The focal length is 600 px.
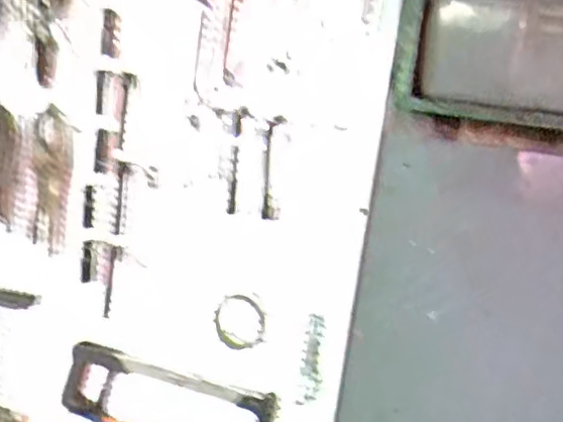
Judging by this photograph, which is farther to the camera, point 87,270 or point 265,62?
point 87,270

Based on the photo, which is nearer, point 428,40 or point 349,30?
point 428,40

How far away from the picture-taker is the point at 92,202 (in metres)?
1.035

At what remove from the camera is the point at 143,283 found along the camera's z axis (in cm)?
103.8

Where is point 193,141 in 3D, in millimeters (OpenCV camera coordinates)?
(-143, -112, 963)

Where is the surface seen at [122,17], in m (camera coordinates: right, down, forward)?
(-0.259, -0.315, 0.972)

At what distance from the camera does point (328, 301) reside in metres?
0.970

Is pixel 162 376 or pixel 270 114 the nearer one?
pixel 270 114

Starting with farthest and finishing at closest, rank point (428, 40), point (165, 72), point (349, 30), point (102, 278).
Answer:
point (102, 278)
point (165, 72)
point (349, 30)
point (428, 40)

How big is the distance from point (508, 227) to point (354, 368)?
0.355m

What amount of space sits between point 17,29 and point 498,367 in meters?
1.019

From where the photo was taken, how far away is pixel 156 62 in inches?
37.93

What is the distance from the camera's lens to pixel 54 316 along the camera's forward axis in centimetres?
109.2

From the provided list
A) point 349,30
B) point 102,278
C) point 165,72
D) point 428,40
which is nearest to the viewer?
point 428,40

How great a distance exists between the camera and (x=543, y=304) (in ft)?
3.131

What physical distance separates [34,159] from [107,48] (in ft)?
0.801

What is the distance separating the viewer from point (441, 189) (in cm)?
95.2

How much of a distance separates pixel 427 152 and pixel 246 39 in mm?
332

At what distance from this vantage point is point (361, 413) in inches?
41.62

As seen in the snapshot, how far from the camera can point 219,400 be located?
3.435ft

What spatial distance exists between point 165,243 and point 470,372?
572 millimetres

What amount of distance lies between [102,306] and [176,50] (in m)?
0.466

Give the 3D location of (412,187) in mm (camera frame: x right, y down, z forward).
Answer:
(214, -39, 977)
